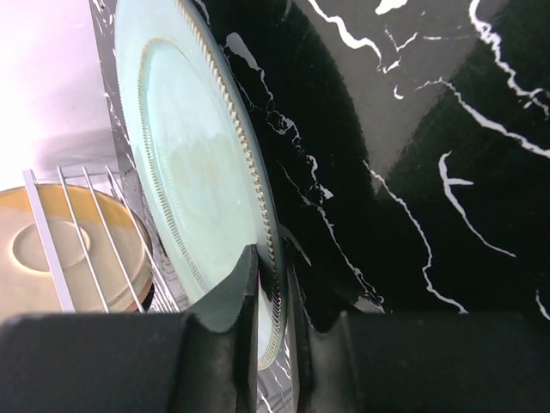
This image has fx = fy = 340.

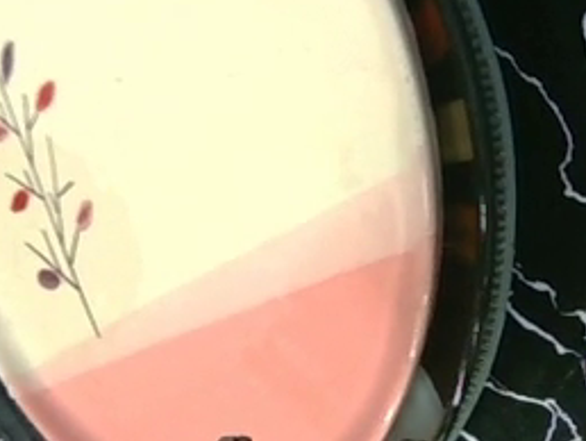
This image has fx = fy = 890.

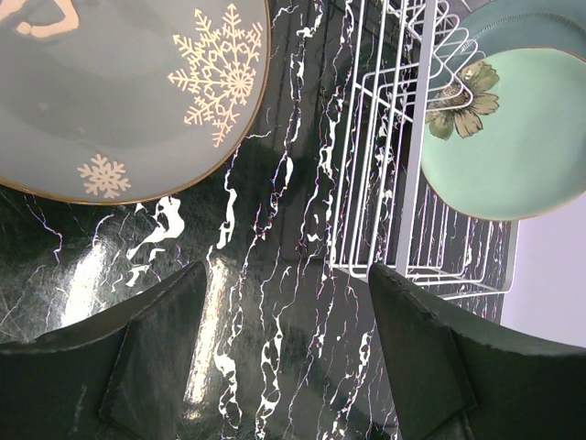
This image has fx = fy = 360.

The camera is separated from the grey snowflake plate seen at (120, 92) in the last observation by 20.3cm.
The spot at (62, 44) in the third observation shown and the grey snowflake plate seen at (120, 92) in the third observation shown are 3.5cm apart.
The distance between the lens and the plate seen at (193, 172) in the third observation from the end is 20.3cm.
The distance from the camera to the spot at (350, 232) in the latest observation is 42.6cm.
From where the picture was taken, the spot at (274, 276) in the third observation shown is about 34.9cm away.
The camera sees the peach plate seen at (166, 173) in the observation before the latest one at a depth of 23.4cm.
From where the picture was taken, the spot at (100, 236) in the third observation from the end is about 38.9cm away.
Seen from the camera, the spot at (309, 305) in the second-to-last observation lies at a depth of 20.7cm.
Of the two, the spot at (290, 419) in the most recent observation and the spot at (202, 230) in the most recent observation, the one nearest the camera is the spot at (202, 230) in the most recent observation.
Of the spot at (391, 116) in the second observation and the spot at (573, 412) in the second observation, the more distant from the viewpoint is the spot at (573, 412) in the second observation.
